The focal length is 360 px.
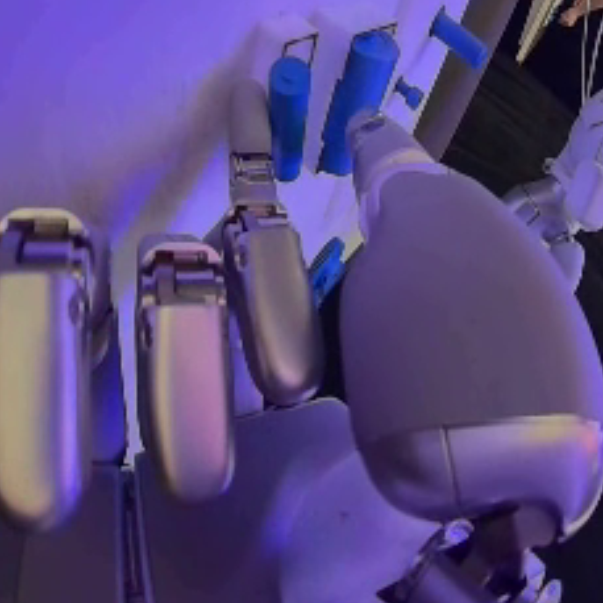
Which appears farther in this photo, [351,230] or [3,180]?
[351,230]

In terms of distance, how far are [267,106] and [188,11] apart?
0.04 metres

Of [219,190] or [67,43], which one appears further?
[219,190]

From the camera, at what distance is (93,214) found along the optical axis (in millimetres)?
106

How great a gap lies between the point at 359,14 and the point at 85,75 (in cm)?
11.5

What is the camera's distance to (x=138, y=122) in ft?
0.32

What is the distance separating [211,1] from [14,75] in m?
0.06

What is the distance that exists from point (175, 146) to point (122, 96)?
30mm

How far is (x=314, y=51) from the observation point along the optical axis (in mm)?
120

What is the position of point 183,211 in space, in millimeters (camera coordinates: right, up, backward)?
(-51, 29, -144)

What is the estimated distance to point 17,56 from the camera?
2.27 inches

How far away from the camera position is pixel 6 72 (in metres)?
0.06

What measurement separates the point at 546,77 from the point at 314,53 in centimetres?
259.2

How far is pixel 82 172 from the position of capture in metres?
0.09

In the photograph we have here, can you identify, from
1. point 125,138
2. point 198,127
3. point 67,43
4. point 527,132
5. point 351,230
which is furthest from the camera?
point 527,132

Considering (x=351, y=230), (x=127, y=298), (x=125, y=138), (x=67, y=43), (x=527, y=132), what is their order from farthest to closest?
(x=527, y=132)
(x=351, y=230)
(x=127, y=298)
(x=125, y=138)
(x=67, y=43)

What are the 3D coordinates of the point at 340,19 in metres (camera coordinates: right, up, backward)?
(0.016, 0.091, -0.123)

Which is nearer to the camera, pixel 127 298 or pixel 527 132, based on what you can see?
pixel 127 298

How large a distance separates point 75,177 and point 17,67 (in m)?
0.04

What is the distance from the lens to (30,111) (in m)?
0.07

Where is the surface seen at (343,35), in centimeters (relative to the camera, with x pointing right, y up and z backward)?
(1.7, 8.3, -12.1)

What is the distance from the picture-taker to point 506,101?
176.0cm

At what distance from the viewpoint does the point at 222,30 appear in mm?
99
